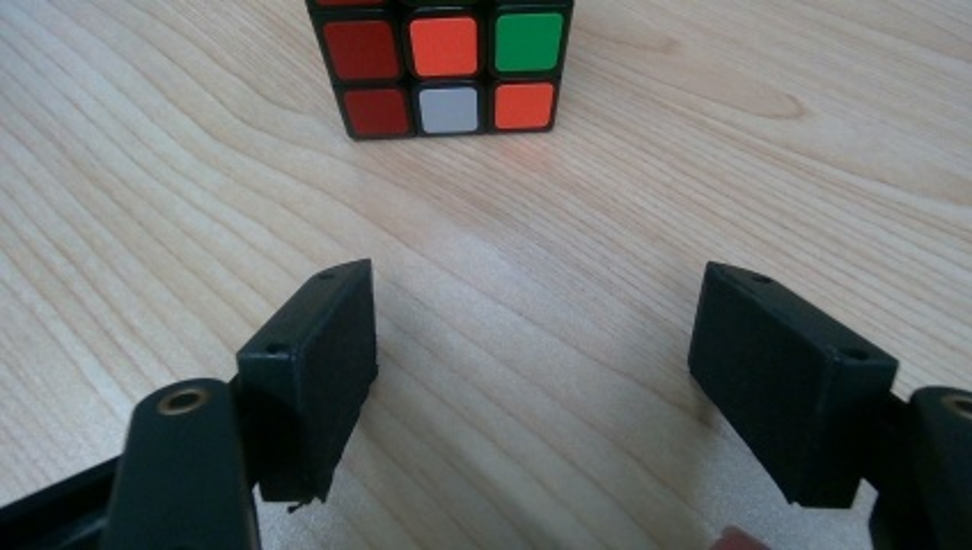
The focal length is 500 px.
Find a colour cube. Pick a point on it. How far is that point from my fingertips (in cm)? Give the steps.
Where the fingertips would meet: at (524, 303), depth ≈ 11.2 cm
Colour cube: at (443, 65), depth ≈ 11.6 cm
Forward = object depth − fingertip depth = 11.6 − 11.2 = 0.4 cm
Right of the fingertips ≈ -1.9 cm
Down from the fingertips ≈ -5.5 cm
Total distance = √(forward² + right² + down²) = √(0.4² + (-1.9)² + (-5.5)²) = 5.8 cm
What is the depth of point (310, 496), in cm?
6.3
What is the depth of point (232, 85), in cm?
14.6
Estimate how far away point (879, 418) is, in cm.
6.2
